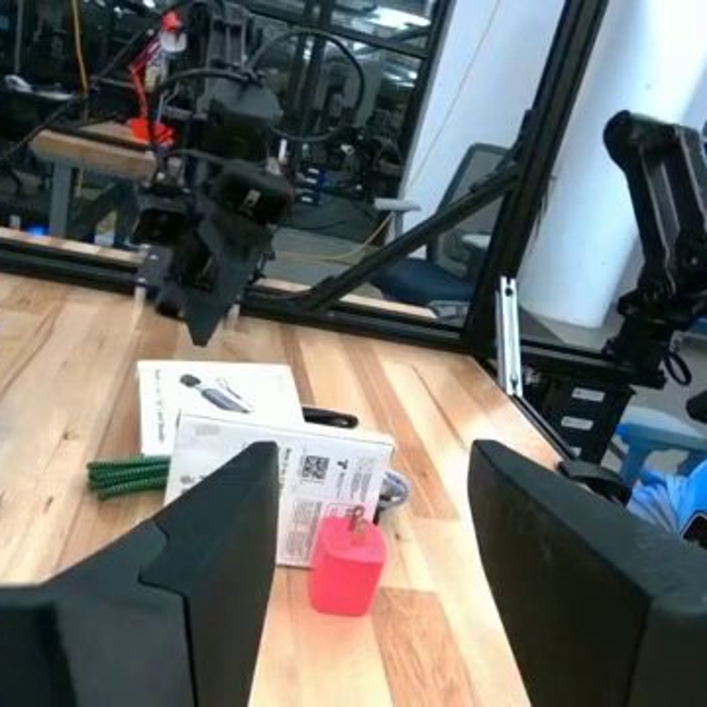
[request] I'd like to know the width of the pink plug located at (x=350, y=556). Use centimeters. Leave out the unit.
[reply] 3.5
